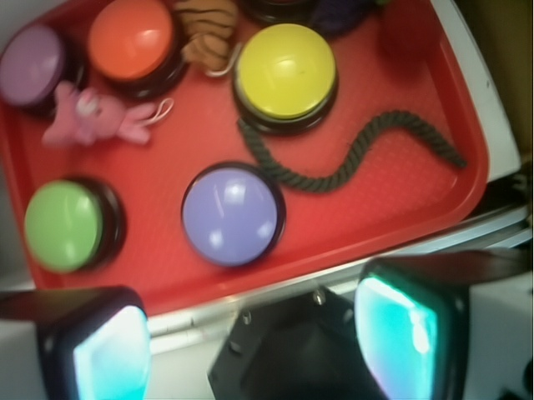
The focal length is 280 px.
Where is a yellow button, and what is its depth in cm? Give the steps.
Position in the image: (287, 71)
Edge pixels: (284, 23), (284, 132)
Size in pixels = 132 − 23 = 109 px
Physical size ≈ 8.3 cm
Depth = focal length × physical size ÷ size in pixels = 280 × 8.3 ÷ 109 = 21.3 cm
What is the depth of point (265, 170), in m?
0.231
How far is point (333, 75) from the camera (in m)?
0.205
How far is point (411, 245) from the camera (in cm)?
22.4
